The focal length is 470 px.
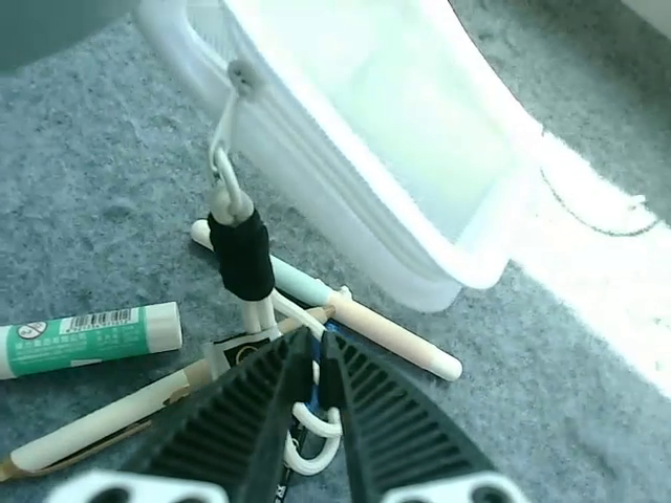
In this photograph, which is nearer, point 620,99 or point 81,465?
point 81,465

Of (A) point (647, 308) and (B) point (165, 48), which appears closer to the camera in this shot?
(B) point (165, 48)

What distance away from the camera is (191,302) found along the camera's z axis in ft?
0.691

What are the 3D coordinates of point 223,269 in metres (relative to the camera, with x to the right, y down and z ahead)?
(-0.040, 0.006, 0.153)

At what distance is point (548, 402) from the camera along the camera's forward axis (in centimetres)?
23.4

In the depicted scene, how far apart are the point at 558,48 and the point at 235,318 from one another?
0.300 metres

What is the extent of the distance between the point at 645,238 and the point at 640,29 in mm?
197

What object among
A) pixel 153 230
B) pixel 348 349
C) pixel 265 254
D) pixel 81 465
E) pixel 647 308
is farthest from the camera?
pixel 647 308

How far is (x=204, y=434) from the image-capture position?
0.283ft

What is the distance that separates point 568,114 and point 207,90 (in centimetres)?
27.1

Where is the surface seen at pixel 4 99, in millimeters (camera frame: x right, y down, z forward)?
(-165, -74, 226)

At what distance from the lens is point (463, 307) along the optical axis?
243mm

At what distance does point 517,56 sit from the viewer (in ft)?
1.084

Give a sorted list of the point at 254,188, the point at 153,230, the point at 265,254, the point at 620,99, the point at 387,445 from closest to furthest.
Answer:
the point at 387,445, the point at 265,254, the point at 153,230, the point at 254,188, the point at 620,99

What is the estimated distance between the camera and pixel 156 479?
2.95 inches

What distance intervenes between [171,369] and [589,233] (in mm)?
242

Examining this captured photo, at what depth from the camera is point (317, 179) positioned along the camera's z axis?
0.430 feet

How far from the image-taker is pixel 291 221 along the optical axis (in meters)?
0.238

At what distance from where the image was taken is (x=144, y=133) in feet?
0.777

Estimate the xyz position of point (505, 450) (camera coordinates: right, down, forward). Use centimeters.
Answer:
(7.3, 9.2, 22.0)

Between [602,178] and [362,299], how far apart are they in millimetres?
186

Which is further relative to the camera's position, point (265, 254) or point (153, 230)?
point (153, 230)

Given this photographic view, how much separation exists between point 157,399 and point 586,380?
0.205 metres
